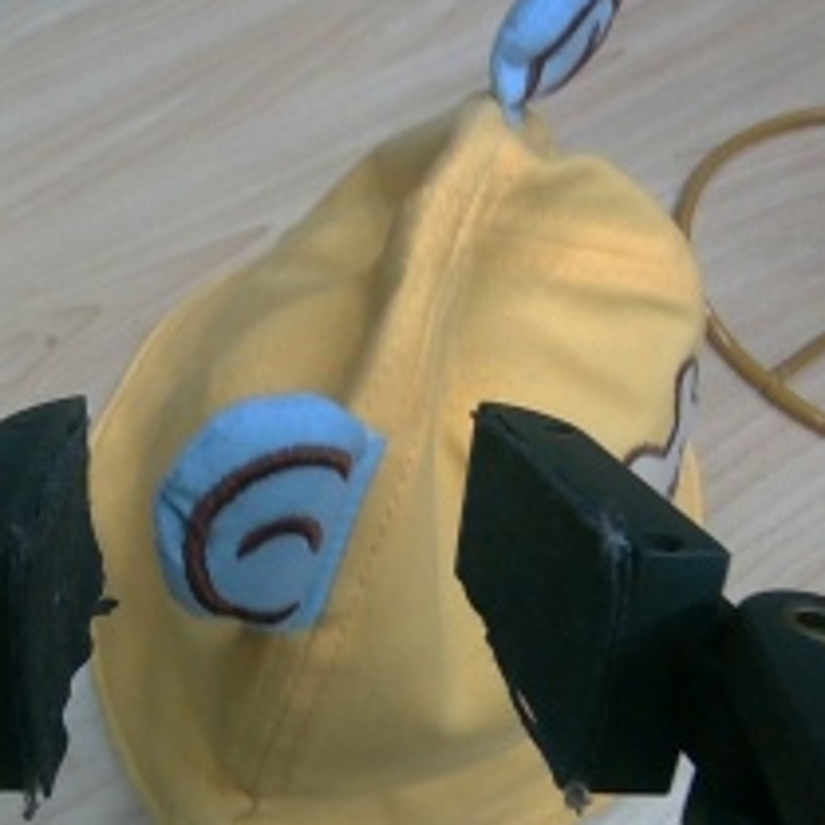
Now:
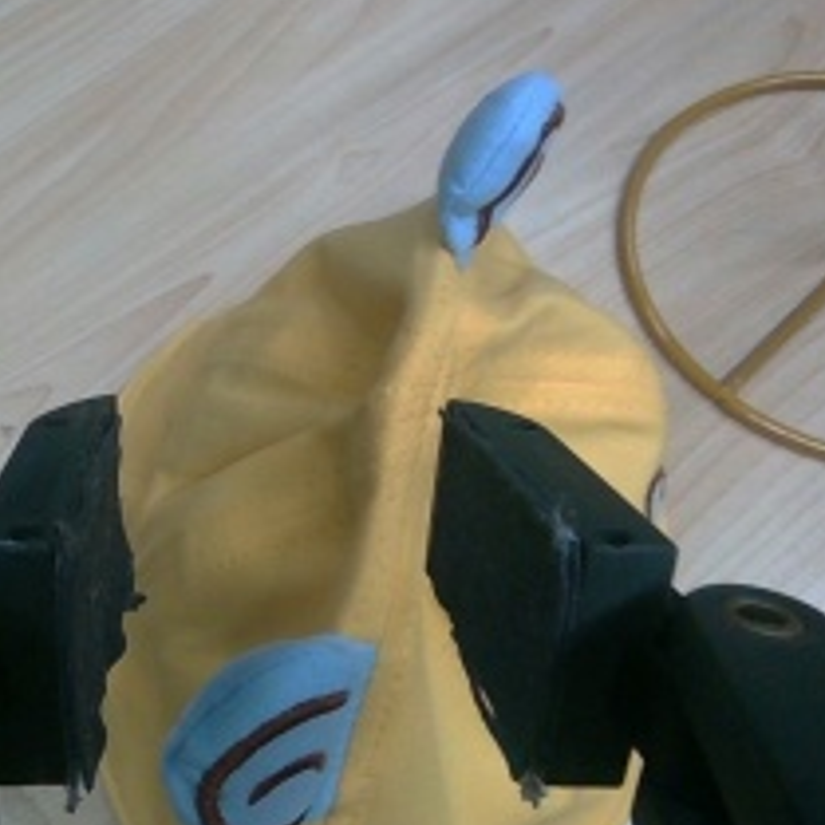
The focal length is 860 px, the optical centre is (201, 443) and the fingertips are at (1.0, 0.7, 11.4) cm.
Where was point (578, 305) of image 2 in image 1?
[624, 178]
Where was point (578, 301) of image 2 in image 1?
[624, 175]
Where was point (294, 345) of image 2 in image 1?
[338, 236]
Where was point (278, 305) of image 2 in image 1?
[328, 214]
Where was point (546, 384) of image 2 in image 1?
[583, 253]
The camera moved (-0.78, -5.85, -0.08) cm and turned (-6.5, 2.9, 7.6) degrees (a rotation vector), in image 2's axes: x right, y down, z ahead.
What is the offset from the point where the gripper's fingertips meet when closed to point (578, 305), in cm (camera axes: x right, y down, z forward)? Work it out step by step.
Same point in image 1: (624, 178)
Lens distortion: small
With the camera's turn undone = (624, 178) rotated by (6.5, -2.9, -7.6) degrees = (543, 21)
Disparity in y = 21 - 305 = -284 px
Pixels from centre = 21 - 443 = -422 px
Depth = (focal length · move down - pixels from centre · move ahead) / disparity = (860 · (-5.85) - (-422) · (-0.08)) / (-284) = (-5031 - 33.76) / (-284) = -5064.76 / (-284) = 17.8 cm
Right of the camera = (x - centre x) · depth / focal length = (578 - 201) · 17.8 / 860 = 7.8 cm
Down from the camera = (y - centre y) · depth / focal length = (305 - 443) · 17.8 / 860 = -2.9 cm
Offset = (right, down, depth) - fingertips = (7.8, -2.9, 17.8) - (1.0, 0.7, 11.4) = (6.8, -3.6, 6.4) cm
Would closing now pinch that exact spot? no
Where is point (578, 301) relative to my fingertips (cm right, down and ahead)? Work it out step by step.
Same point in image 1: (624, 175)
Lens distortion: small
With the camera's turn undone = (624, 175) rotated by (6.5, -2.9, -7.6) degrees = (543, 18)
Disparity in y = 18 - 301 = -283 px
Pixels from centre = 18 - 443 = -425 px
Depth = (focal length · move down - pixels from centre · move ahead) / disparity = (860 · (-5.85) - (-425) · (-0.08)) / (-283) = (-5031 - 34) / (-283) = -5065 / (-283) = 17.9 cm
Right of the camera = (x - centre x) · depth / focal length = (578 - 201) · 17.9 / 860 = 7.8 cm
Down from the camera = (y - centre y) · depth / focal length = (301 - 443) · 17.9 / 860 = -3.0 cm
Offset = (right, down, depth) - fingertips = (7.8, -3.0, 17.9) - (1.0, 0.7, 11.4) = (6.8, -3.7, 6.5) cm
Would closing now pinch that exact spot? no
